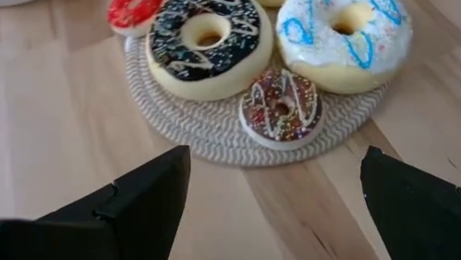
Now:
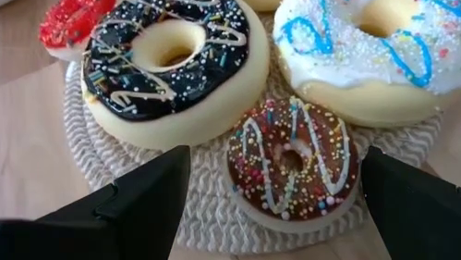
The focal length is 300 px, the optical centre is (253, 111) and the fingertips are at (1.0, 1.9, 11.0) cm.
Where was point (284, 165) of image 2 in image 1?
[277, 111]
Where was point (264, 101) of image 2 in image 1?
[266, 72]
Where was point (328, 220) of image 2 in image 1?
[302, 143]
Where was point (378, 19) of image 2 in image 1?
[348, 20]
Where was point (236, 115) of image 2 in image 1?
[248, 80]
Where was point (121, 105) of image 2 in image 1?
[177, 70]
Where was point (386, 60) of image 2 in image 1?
[345, 51]
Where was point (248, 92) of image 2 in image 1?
[257, 66]
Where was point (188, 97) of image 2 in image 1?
[220, 67]
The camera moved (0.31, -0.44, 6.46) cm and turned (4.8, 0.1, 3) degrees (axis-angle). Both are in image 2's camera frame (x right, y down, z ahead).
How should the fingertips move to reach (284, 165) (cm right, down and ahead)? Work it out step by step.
Same point in image 1: (277, 111)
Lens distortion: small
Corrected for the turn = (277, 111) rotated by (-4.8, -0.1, -3) degrees = (277, 135)
Shift in y = 135 − 165 = -30 px
Pixels from centre = 135 − 111 = 24 px
Depth = (focal length × move down − pixels from centre × move ahead) / shift = (300 × (-0.44) − 24 × 6.46) / (-30) = (-132 − 155.04) / (-30) = -287.04 / (-30) = 9.6 cm
Right of the camera = (x − centre x) × depth / focal length = (284 − 253) × 9.6 / 300 = 1.0 cm
Down from the camera = (y − centre y) × depth / focal length = (165 − 111) × 9.6 / 300 = 1.7 cm
From the fingertips = (right, down, depth) − fingertips = (1.0, 1.7, 9.6) − (1.0, 1.9, 11.0) = (0.0, -0.2, -1.4) cm
Would the fingertips close on that exact spot? yes
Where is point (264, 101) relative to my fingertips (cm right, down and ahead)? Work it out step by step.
Same point in image 1: (266, 72)
Lens distortion: small
Corrected for the turn = (266, 72) rotated by (-4.8, -0.1, -3) degrees = (264, 97)
Shift in y = 97 − 101 = -4 px, too small to triangulate
Depth ≈ 11.7 cm
Right of the camera = (x − centre x) × depth / focal length = (264 − 253) × 11.7 / 300 = 0.4 cm
Down from the camera = (y − centre y) × depth / focal length = (101 − 111) × 11.7 / 300 = -0.4 cm
From the fingertips = (right, down, depth) − fingertips = (0.4, -0.4, 11.7) − (1.0, 1.9, 11.0) = (-0.6, -2.3, 0.7) cm
Would the fingertips close on that exact spot? no
